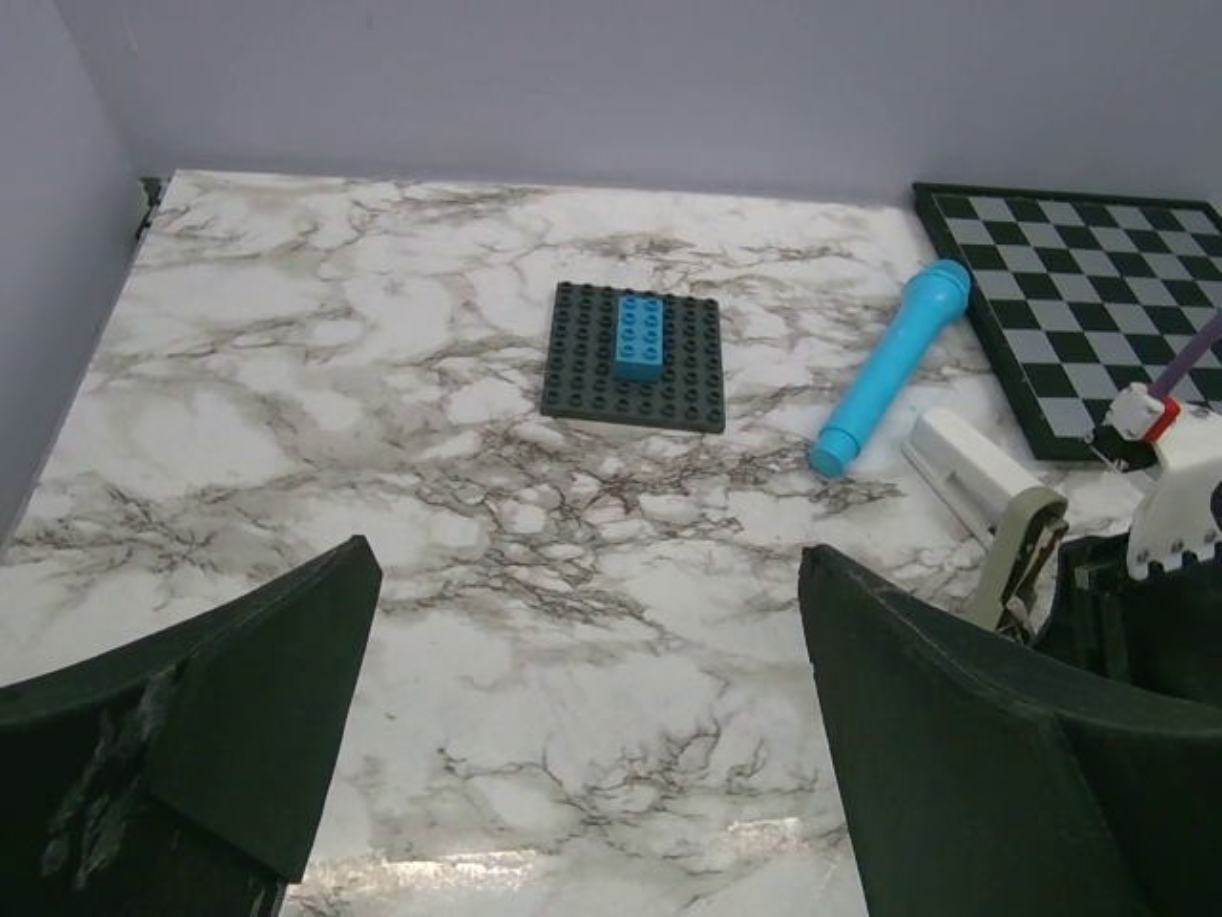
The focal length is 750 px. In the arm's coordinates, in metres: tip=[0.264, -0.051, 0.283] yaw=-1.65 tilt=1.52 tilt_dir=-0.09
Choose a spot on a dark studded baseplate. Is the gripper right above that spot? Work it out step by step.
Dark studded baseplate: at (583, 390)
Spot straight below the gripper: (537, 838)
Offset right in the image ≈ 0.015 m
Offset up in the image ≈ 0.282 m
Image right, in the arm's axes = (cos(yaw), sin(yaw)) = (cos(-1.65), sin(-1.65)) = (-0.079, -0.997)
Image up, in the arm's axes = (-sin(yaw), cos(yaw)) = (0.997, -0.079)
Move = offset right × image right + offset up × image up = 0.015 × (-0.079, -0.997) + 0.282 × (0.997, -0.079) = (0.280, -0.037) m
Goal = tip + move = (0.264, -0.051) + (0.280, -0.037) = (0.544, -0.088) m
Distance to move = √(0.280² + (-0.037)²) = 0.282 m
Lined up (within 0.02 m)? 0.282 ≥ 0.02, so no
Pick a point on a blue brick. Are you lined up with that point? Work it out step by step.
Blue brick: at (638, 323)
Spot straight below the gripper: (537, 838)
Offset right in the image ≈ 0.051 m
Offset up in the image ≈ 0.329 m
Image right, in the arm's axes = (cos(yaw), sin(yaw)) = (cos(-1.65), sin(-1.65)) = (-0.079, -0.997)
Image up, in the arm's axes = (-sin(yaw), cos(yaw)) = (0.997, -0.079)
Move = offset right × image right + offset up × image up = 0.051 × (-0.079, -0.997) + 0.329 × (0.997, -0.079) = (0.324, -0.077) m
Goal = tip + move = (0.264, -0.051) + (0.324, -0.077) = (0.588, -0.128) m
Distance to move = √(0.324² + (-0.077)²) = 0.333 m
Lined up (within 0.02 m)? 0.333 ≥ 0.02, so no
